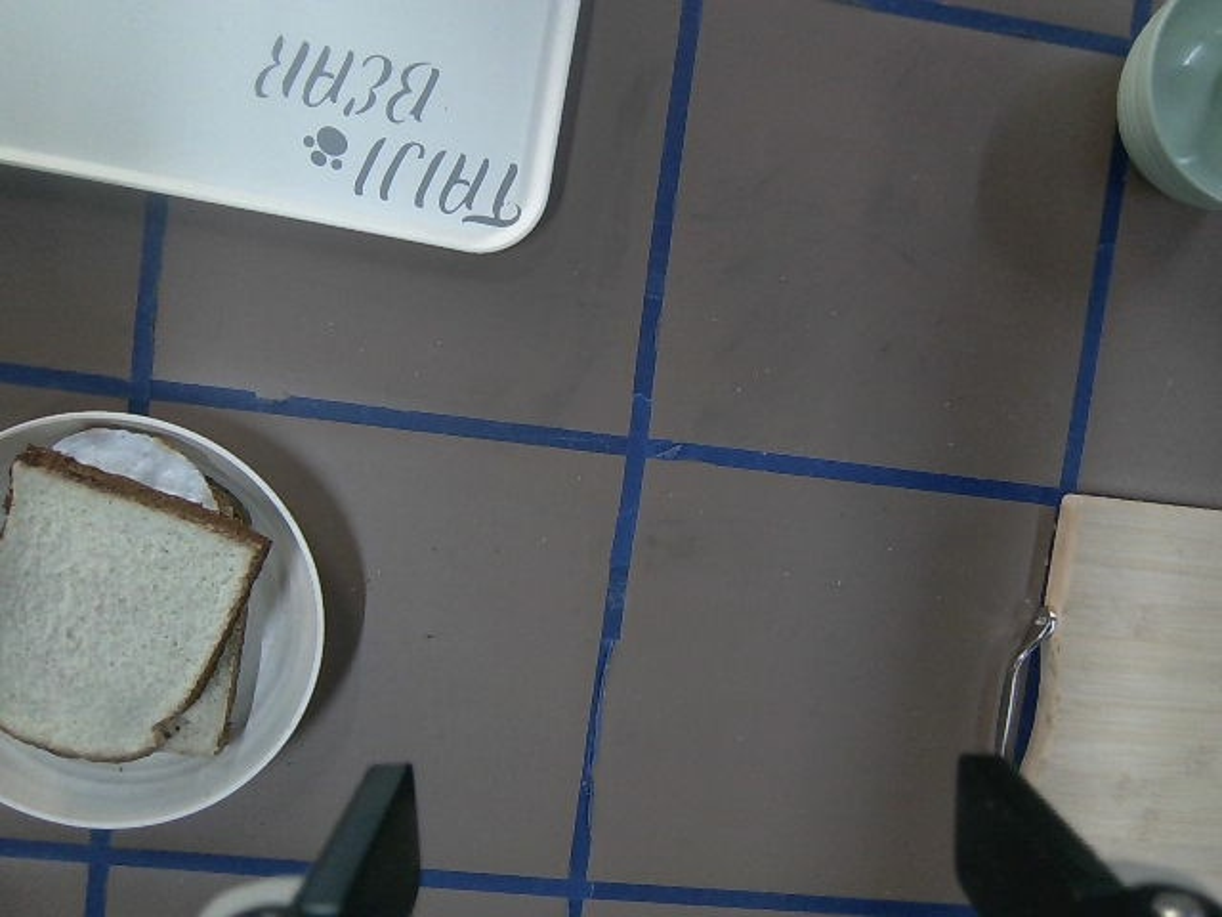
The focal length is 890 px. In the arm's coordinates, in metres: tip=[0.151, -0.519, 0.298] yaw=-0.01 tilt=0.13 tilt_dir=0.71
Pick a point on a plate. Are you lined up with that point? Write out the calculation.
Plate: at (159, 788)
Where the gripper would land: (583, 559)
Gap right in the picture: about -0.212 m
Gap up in the picture: about -0.106 m
Picture right, in the arm's axes = (cos(yaw), sin(yaw)) = (cos(-0.01), sin(-0.01)) = (1.000, -0.010)
Picture up, in the arm's axes = (-sin(yaw), cos(yaw)) = (0.010, 1.000)
Move = gap right * picture right + gap up * picture up = -0.212 * (1.000, -0.010) + (-0.106) * (0.010, 1.000) = (-0.213, -0.104) m
New position = tip + move = (0.151, -0.519) + (-0.213, -0.104) = (-0.062, -0.623) m
Length of the move = sqrt((-0.213)^2 + (-0.104)^2) = 0.237 m
Lined up (within 0.02 m)? 0.237 >= 0.02, so no
